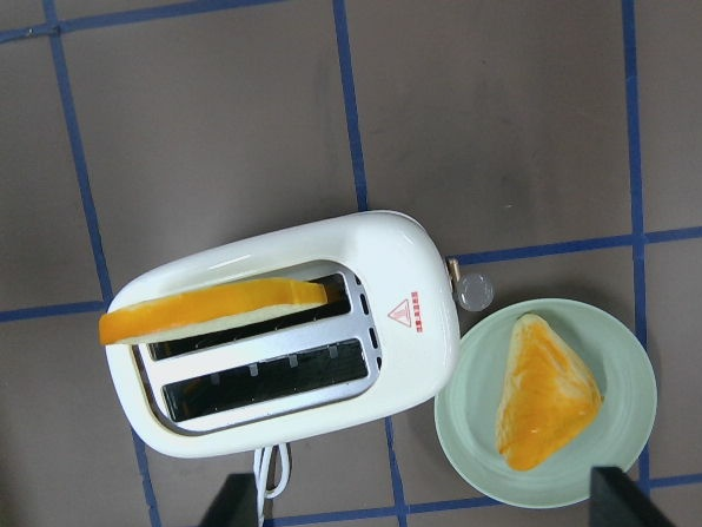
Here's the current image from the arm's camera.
Teleop check — nudging the hand 80 cm forward, would it still be short of the silver knob at (474, 291)?
Answer:
Nope.
need to line up on the silver knob at (474, 291), how much each way
Measure in centimetres.
Answer:
right 7.3; up 1.2
